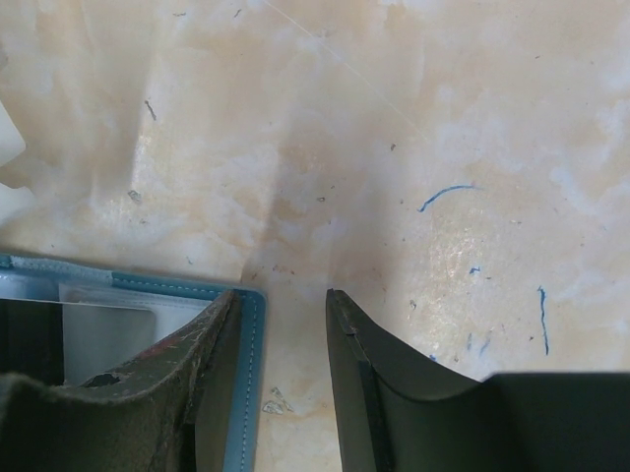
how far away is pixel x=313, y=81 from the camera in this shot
0.138 meters.
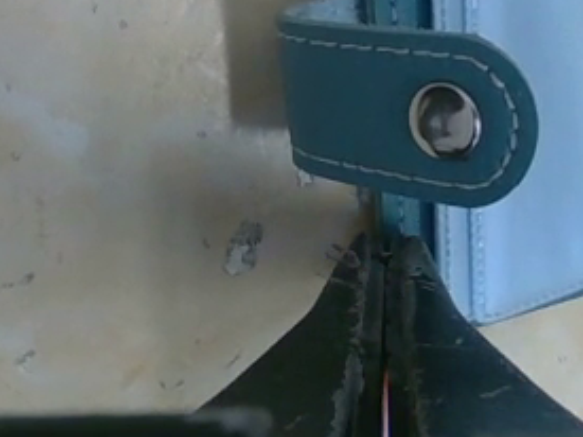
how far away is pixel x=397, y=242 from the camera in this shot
0.147 meters.
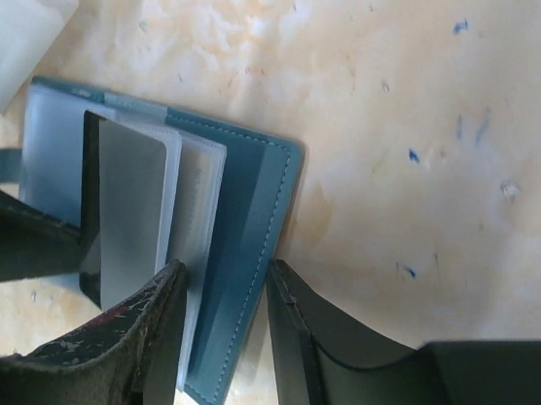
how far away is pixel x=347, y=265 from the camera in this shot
0.139 meters.
